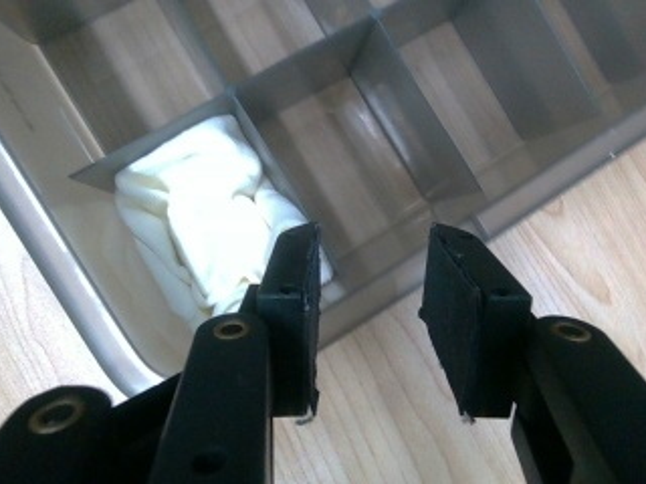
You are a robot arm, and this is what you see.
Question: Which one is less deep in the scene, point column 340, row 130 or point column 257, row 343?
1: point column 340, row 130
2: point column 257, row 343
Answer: 2

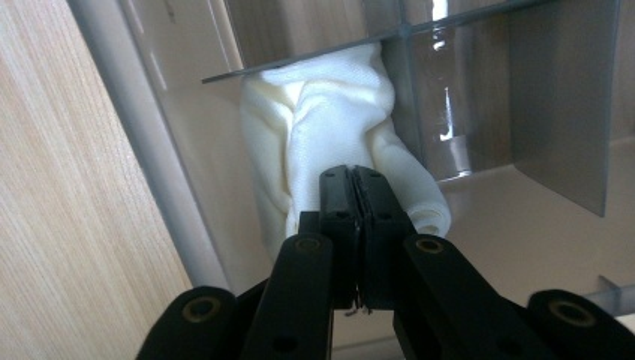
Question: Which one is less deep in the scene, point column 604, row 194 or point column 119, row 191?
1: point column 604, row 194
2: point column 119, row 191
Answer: 1

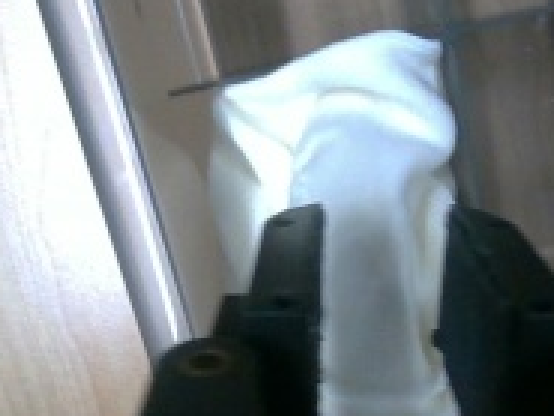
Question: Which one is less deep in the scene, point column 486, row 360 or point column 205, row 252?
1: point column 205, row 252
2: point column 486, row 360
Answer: 2

